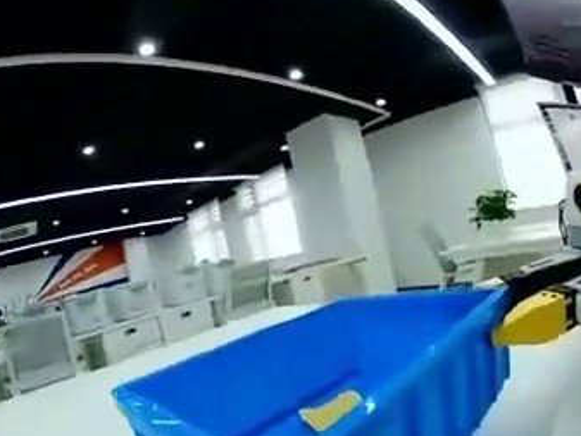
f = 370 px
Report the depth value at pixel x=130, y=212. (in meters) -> approx. 6.21 meters
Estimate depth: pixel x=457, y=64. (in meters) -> approx. 3.78 meters
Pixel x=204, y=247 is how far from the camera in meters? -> approx. 6.57 meters
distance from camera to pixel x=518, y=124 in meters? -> approx. 3.94 meters
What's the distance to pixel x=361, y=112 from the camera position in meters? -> approx. 4.87 meters
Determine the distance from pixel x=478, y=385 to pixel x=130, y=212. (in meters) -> approx. 6.76 meters
